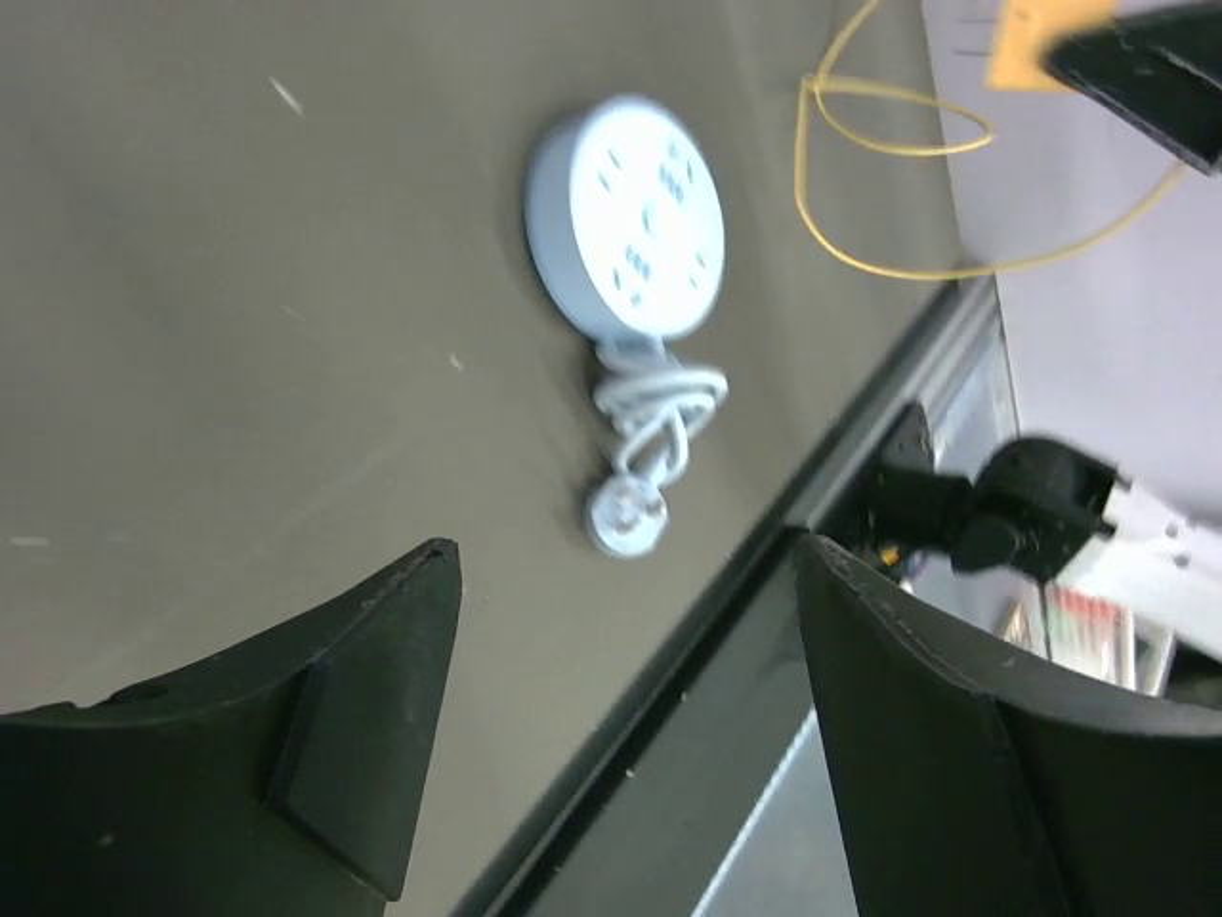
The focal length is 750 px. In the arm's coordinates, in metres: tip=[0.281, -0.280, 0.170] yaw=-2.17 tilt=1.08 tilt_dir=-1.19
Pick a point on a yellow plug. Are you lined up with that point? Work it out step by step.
Yellow plug: at (1016, 46)
Where the gripper would land if lowered straight down: (307, 502)
Error right in the image ≈ 0.243 m
Error up in the image ≈ 0.187 m
Image right, in the arm's axes = (cos(yaw), sin(yaw)) = (cos(-2.17), sin(-2.17)) = (-0.564, -0.826)
Image up, in the arm's axes = (-sin(yaw), cos(yaw)) = (0.826, -0.564)
Move = error right * image right + error up * image up = 0.243 * (-0.564, -0.826) + 0.187 * (0.826, -0.564) = (0.017, -0.306) m
Goal = tip + move = (0.281, -0.280) + (0.017, -0.306) = (0.298, -0.586) m
Distance to move = sqrt(0.017^2 + (-0.306)^2) = 0.306 m
Lined up (within 0.02 m)? 0.306 >= 0.02, so no
